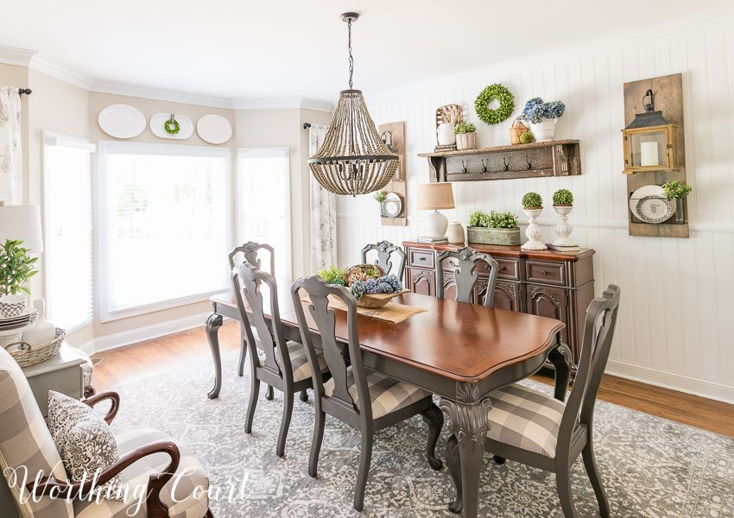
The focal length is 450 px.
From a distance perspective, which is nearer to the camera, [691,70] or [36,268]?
[691,70]

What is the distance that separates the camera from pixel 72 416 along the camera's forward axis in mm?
1593

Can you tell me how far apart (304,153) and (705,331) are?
4.38m

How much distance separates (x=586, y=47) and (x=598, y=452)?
309cm

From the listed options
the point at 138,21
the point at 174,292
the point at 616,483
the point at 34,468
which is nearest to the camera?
the point at 34,468

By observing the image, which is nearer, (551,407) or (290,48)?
(551,407)

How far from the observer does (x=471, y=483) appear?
1841 millimetres

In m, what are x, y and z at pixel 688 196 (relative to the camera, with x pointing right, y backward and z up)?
(2.37, -3.29, 0.46)

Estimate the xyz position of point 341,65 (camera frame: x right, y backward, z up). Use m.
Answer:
(-0.24, -4.16, 1.80)

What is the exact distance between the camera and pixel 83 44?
347 cm

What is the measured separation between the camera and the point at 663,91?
333 cm

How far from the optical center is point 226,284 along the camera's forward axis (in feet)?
18.4

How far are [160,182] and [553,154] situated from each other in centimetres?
408

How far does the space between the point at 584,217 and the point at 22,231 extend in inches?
162

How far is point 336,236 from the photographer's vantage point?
19.5 feet

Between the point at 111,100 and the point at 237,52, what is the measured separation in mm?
1795

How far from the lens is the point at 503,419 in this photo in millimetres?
1975

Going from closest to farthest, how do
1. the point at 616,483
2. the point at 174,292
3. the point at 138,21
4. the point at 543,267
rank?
the point at 616,483 → the point at 138,21 → the point at 543,267 → the point at 174,292

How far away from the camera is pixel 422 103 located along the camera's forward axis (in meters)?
4.91

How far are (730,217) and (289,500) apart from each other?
3.42 m

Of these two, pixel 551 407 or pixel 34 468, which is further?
pixel 551 407

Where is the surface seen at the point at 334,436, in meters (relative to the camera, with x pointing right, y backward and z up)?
(-0.20, -2.82, -1.12)

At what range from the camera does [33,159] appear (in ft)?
12.4
